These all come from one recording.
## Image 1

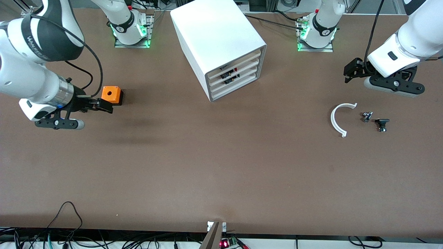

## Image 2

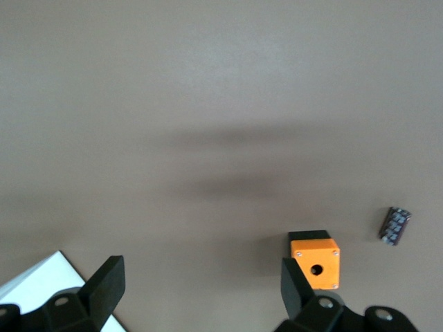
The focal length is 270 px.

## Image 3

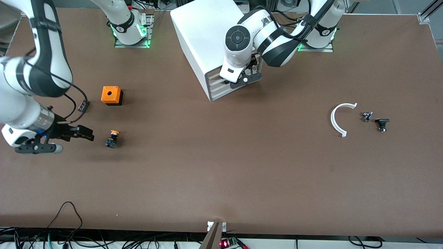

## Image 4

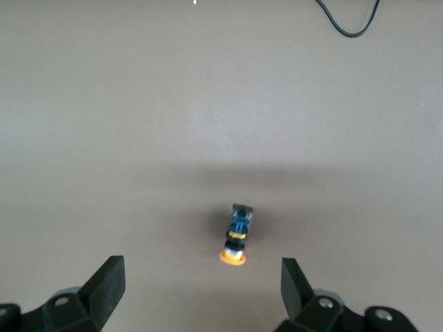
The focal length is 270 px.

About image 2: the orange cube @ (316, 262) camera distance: 44 cm
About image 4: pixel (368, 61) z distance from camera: 37 cm
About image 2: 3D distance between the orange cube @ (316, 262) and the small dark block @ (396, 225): 16 cm
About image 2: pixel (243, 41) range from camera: 42 cm
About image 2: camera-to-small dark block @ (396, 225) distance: 46 cm
